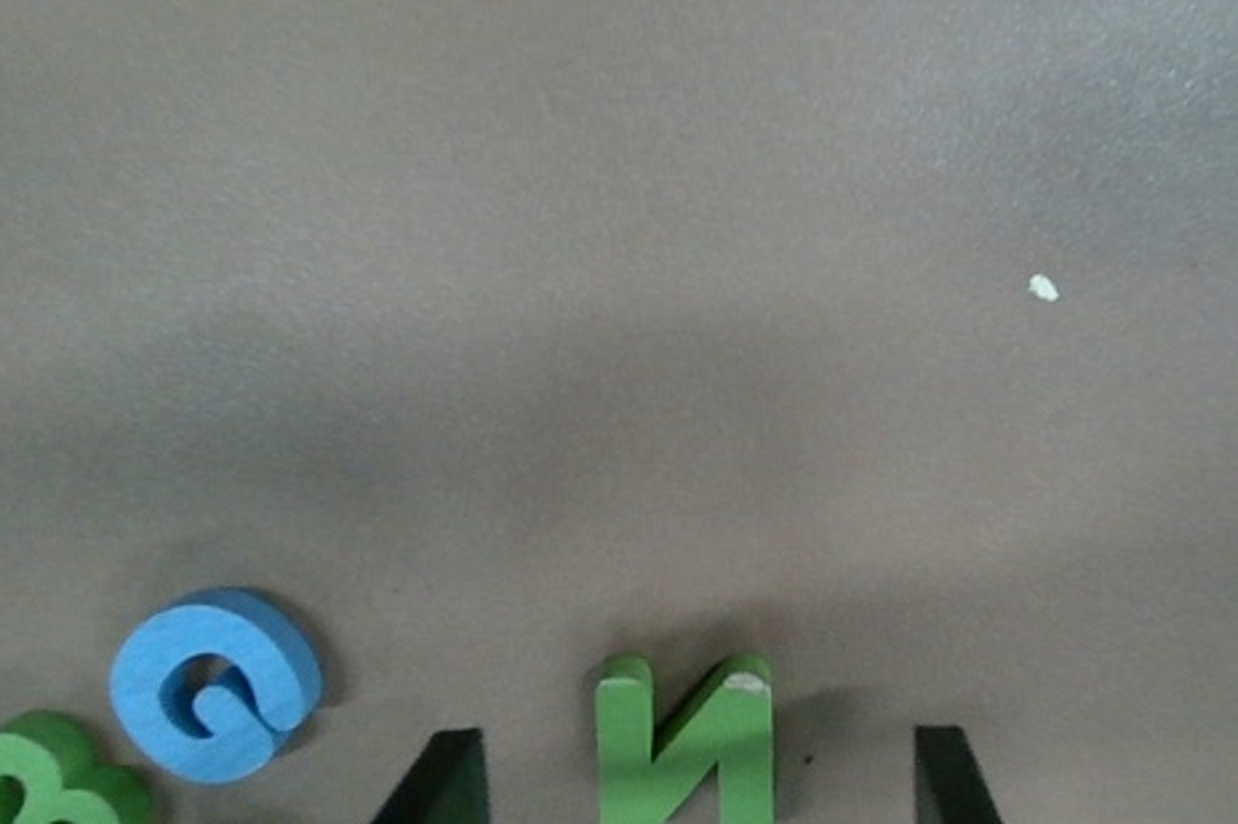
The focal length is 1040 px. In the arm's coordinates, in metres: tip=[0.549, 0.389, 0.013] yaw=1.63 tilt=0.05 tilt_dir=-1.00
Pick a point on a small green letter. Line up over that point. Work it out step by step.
Small green letter: at (721, 729)
Spot straight below the gripper: (703, 744)
Gap right in the image: about 0.003 m
Gap up in the image: about 0.002 m
Image right, in the arm's axes = (cos(yaw), sin(yaw)) = (cos(1.63), sin(1.63)) = (-0.059, 0.998)
Image up, in the arm's axes = (-sin(yaw), cos(yaw)) = (-0.998, -0.059)
Move = gap right * image right + gap up * image up = 0.003 * (-0.059, 0.998) + 0.002 * (-0.998, -0.059) = (-0.002, 0.003) m
New position = tip + move = (0.549, 0.389) + (-0.002, 0.003) = (0.547, 0.392) m
Distance to move = sqrt((-0.002)^2 + 0.003^2) = 0.004 m
Already lined up (within 0.02 m)? 0.004 < 0.02, so yes
